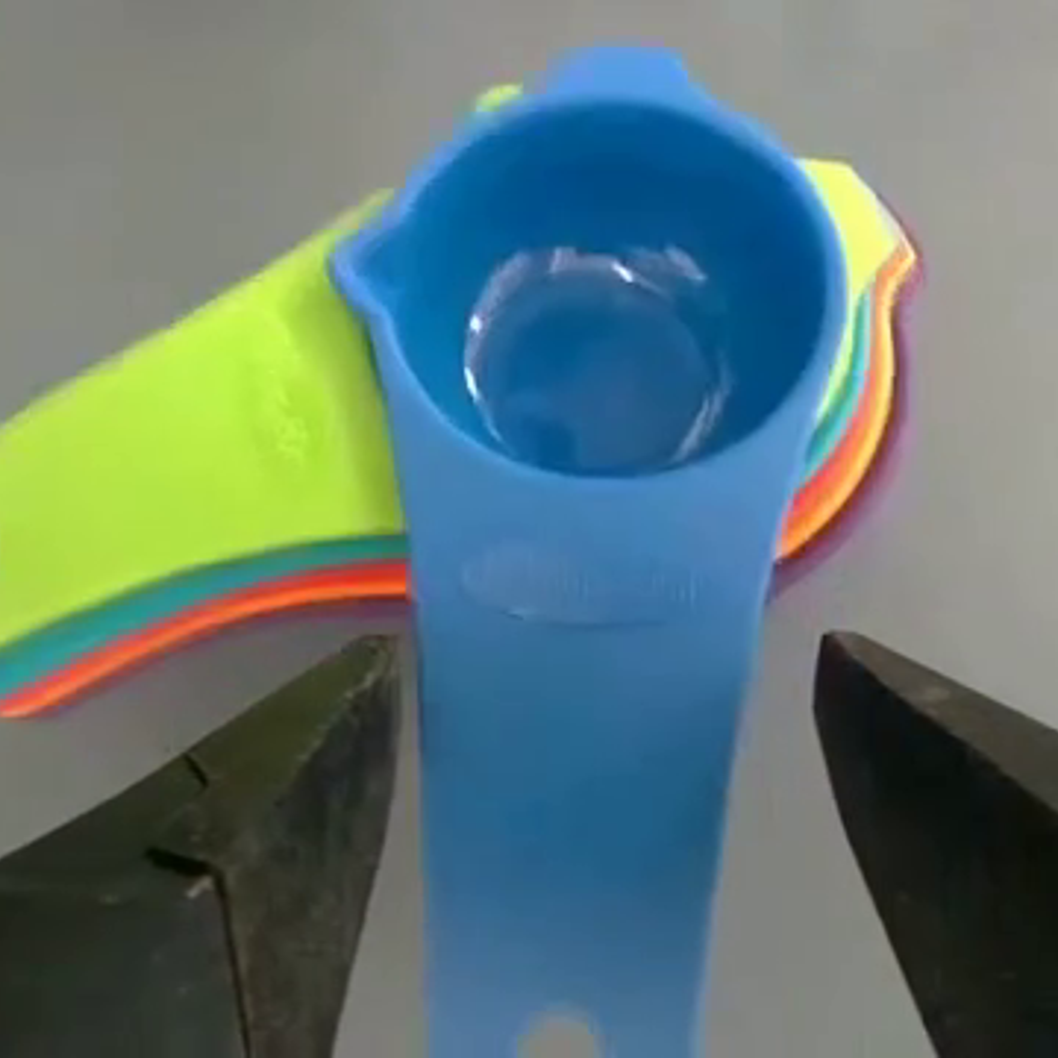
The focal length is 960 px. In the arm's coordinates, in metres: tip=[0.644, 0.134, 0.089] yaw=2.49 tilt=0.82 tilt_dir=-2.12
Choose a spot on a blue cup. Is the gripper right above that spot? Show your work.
Blue cup: pixel (606, 295)
Spot straight below the gripper: (635, 711)
Gap right in the picture ~ -0.002 m
Gap up in the picture ~ 0.067 m
Picture right, in the arm's axes = (cos(yaw), sin(yaw)) = (cos(2.49), sin(2.49)) = (-0.795, 0.606)
Picture up, in the arm's axes = (-sin(yaw), cos(yaw)) = (-0.606, -0.795)
Move = gap right * picture right + gap up * picture up = -0.002 * (-0.795, 0.606) + 0.067 * (-0.606, -0.795) = (-0.039, -0.054) m
Goal = tip + move = (0.644, 0.134) + (-0.039, -0.054) = (0.605, 0.080) m
Distance to move = sqrt((-0.039)**2 + (-0.054)**2) = 0.067 m
Lined up (within 0.02 m)? 0.067 >= 0.02, so no
